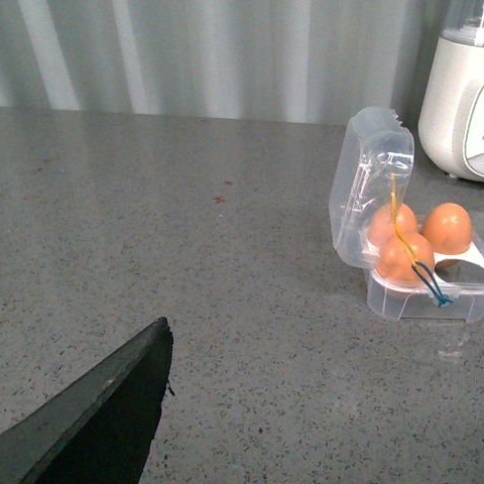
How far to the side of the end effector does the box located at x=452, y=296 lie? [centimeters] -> right: 10.1
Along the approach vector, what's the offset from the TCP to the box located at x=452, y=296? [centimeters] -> 15.5
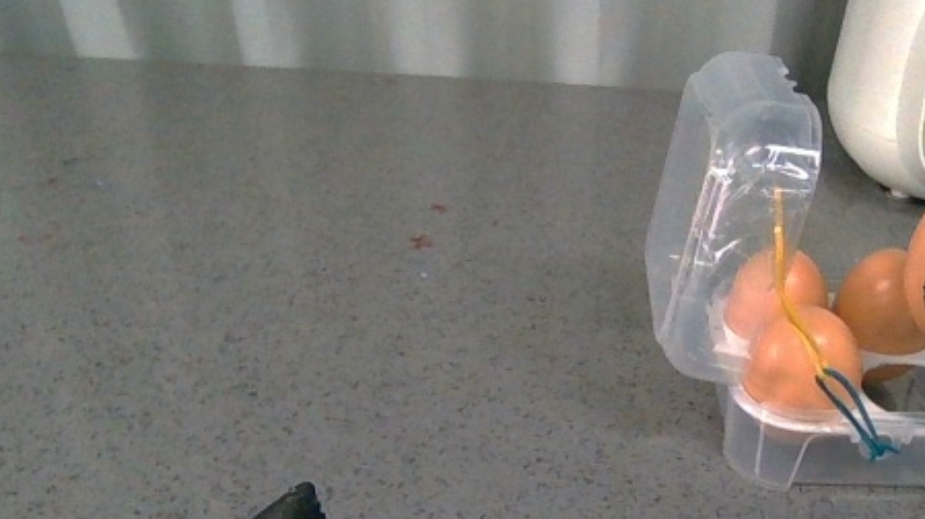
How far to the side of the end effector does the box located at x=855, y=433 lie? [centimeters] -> right: 8.6
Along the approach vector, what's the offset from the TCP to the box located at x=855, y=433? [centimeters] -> 15.5
